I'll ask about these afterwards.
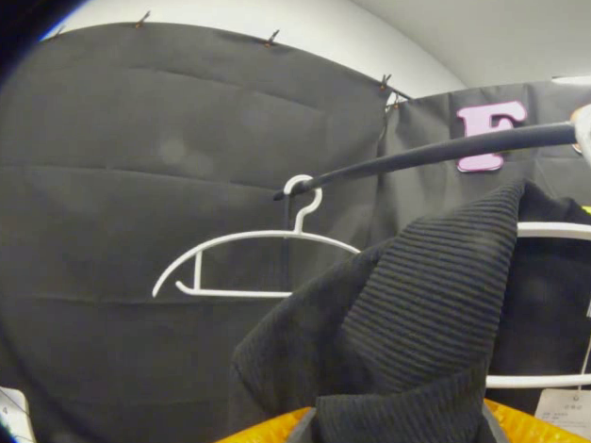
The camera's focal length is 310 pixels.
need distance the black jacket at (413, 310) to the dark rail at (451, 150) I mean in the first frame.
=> 18.3 centimetres.
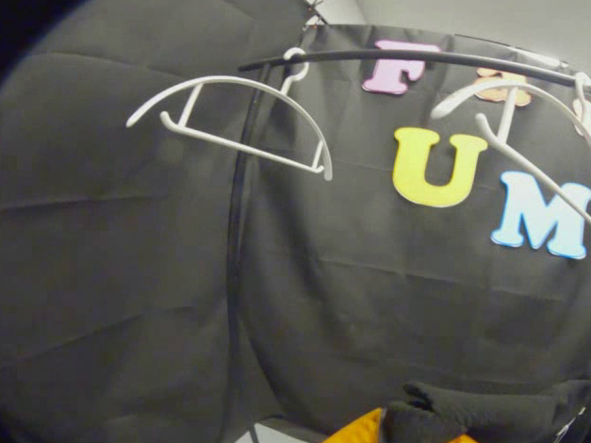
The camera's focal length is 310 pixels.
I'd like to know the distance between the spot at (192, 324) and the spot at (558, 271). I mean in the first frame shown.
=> 93.8 centimetres.
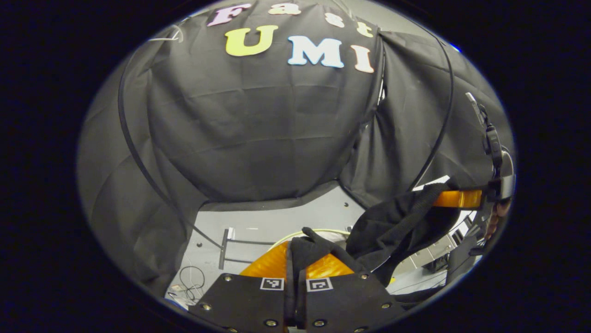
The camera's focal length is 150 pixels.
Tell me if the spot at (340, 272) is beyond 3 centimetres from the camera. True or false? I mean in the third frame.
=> True.
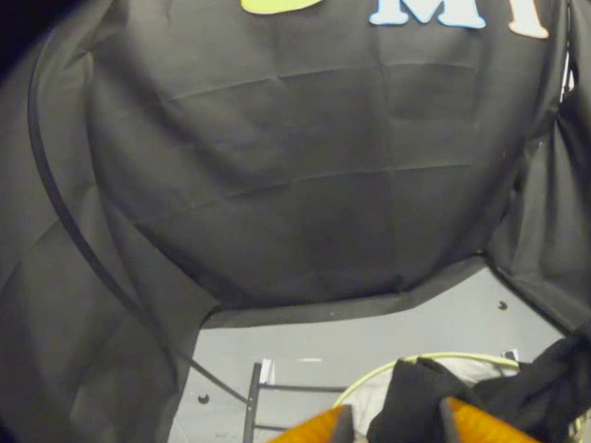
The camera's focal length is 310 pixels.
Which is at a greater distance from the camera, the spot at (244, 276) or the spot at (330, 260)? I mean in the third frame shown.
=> The spot at (330, 260).
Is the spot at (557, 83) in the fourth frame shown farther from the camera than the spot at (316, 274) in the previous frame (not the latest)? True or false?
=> True.
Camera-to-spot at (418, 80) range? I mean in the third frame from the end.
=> 94.9 centimetres.
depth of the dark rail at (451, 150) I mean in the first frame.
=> 22.2 centimetres.
